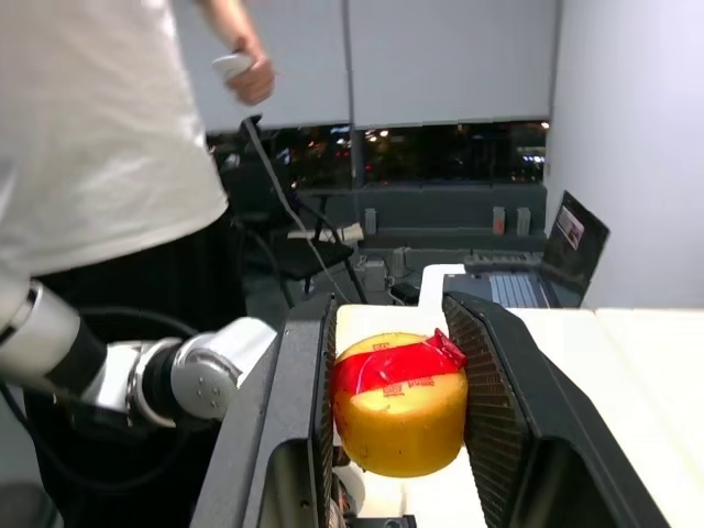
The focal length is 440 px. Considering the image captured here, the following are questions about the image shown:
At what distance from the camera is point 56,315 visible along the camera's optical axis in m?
0.309

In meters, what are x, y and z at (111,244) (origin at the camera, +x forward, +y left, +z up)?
(0.545, 0.293, 0.014)

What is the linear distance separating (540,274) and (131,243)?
2.898 feet

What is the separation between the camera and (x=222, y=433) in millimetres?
64

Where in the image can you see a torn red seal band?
[402,360]

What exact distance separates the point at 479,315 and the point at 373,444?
0.104ft

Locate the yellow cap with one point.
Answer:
(397, 404)

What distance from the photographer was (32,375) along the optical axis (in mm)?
301

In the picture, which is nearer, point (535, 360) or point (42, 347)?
point (535, 360)

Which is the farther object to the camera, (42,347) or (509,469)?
(42,347)

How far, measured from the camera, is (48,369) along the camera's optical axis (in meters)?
0.305

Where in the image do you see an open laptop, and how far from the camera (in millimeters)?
[538, 271], 1061 millimeters

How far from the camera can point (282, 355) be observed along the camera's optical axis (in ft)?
0.242

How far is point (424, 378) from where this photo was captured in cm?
8.0

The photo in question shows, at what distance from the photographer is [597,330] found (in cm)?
59.3

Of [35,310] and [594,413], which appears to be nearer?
[594,413]

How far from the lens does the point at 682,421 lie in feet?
1.405

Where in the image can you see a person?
(99,144)

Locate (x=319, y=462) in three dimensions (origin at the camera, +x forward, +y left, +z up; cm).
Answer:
(6.1, 0.4, -2.9)

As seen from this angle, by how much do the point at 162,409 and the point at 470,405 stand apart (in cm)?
29.0

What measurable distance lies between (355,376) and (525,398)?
0.098ft
